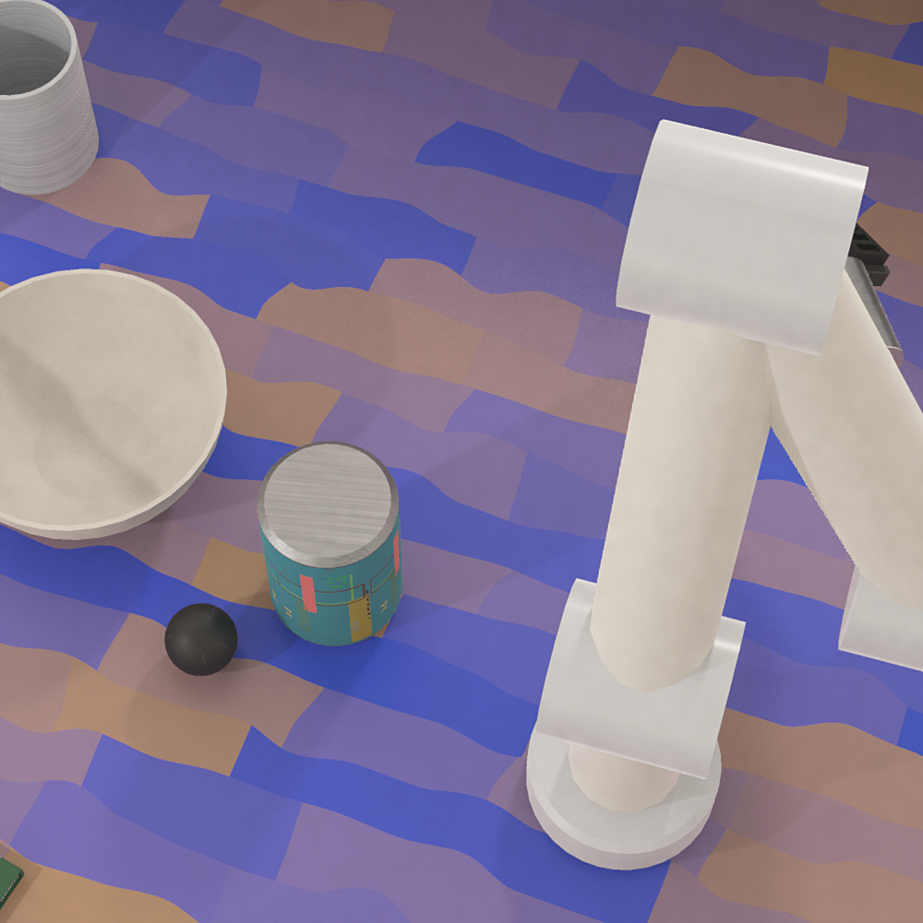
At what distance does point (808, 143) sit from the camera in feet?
4.675

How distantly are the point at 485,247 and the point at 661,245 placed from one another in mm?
509

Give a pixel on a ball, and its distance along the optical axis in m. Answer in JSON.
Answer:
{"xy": [200, 639], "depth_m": 1.224}

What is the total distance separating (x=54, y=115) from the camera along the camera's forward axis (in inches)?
52.99

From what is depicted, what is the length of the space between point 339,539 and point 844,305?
0.346 m

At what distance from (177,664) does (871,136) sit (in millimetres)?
552

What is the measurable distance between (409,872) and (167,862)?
128 mm

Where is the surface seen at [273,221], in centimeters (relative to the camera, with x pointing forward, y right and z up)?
(139.6, -11.5, 14.7)

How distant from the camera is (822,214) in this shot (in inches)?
34.47

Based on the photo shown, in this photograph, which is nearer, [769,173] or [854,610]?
[769,173]

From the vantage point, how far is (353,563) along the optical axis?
46.13 inches

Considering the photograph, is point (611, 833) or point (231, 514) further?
point (231, 514)

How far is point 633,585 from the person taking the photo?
1.022 m

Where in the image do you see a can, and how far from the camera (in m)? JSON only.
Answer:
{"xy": [331, 542], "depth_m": 1.172}

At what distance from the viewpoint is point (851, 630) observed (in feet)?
3.471

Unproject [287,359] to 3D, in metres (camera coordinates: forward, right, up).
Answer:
(1.350, -0.103, 0.060)

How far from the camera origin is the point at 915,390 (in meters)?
1.342

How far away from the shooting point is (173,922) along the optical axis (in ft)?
3.906

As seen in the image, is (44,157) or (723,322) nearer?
(723,322)
